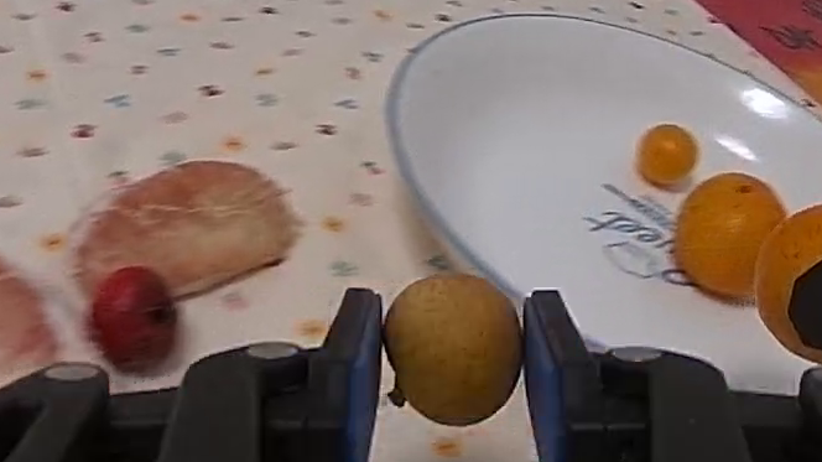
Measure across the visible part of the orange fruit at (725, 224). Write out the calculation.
Real span ≈ 4.1 cm
Edges: (699, 286), (748, 174)
Apparent span = √((748 - 699)² + (286 - 174)²) = 122 px
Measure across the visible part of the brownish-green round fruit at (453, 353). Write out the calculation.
Real span ≈ 2.5 cm
Edges: (453, 274), (453, 425)
Apparent span = 425 - 274 = 151 px
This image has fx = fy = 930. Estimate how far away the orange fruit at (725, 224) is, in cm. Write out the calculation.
Distance = focal length × real span / apparent span = 930 × 4.1 / 122 = 31.3 cm
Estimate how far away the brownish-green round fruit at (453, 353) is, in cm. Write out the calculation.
Distance = focal length × real span / apparent span = 930 × 2.5 / 151 = 15.4 cm
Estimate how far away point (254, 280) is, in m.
0.262
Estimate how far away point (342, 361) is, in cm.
11.3
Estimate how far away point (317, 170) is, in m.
0.316
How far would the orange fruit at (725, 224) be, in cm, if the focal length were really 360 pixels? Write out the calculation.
Distance = focal length × real span / apparent span = 360 × 4.1 / 122 = 12.1 cm
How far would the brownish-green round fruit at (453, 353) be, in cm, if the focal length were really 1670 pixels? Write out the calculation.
Distance = focal length × real span / apparent span = 1670 × 2.5 / 151 = 27.6 cm
